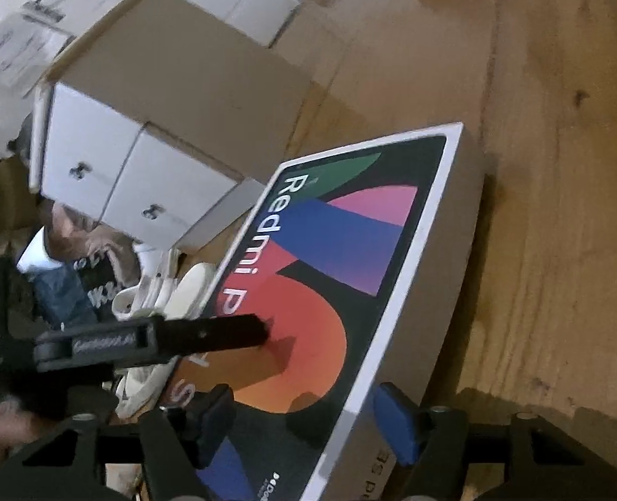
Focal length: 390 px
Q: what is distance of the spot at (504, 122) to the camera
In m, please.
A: 0.248
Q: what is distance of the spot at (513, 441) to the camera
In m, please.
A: 0.070
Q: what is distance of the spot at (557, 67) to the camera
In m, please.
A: 0.223
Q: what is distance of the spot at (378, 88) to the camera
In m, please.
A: 0.442
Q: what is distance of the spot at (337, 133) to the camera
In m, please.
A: 0.476
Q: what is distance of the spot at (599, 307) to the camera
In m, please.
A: 0.142
